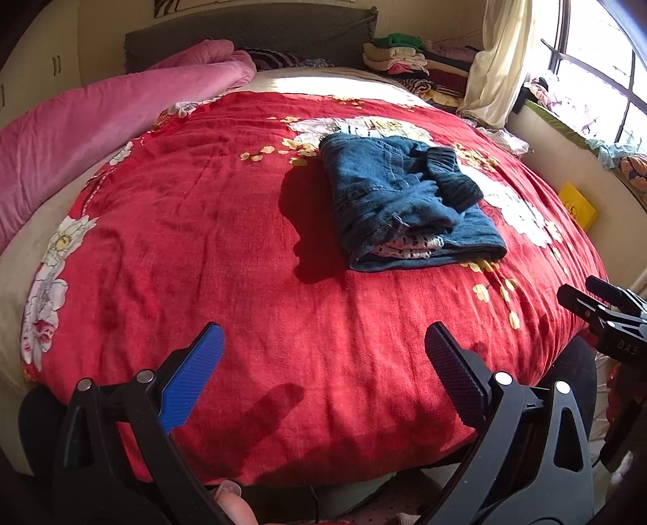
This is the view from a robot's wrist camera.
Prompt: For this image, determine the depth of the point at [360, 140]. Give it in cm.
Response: About 23.4cm.

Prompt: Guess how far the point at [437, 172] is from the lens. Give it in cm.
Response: About 21.1cm.

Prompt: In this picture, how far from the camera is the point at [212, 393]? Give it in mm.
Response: About 130mm.

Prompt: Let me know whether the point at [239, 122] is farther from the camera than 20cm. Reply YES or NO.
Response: YES.

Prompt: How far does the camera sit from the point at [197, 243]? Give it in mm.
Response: About 198mm.

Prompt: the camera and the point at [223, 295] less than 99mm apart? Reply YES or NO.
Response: NO.

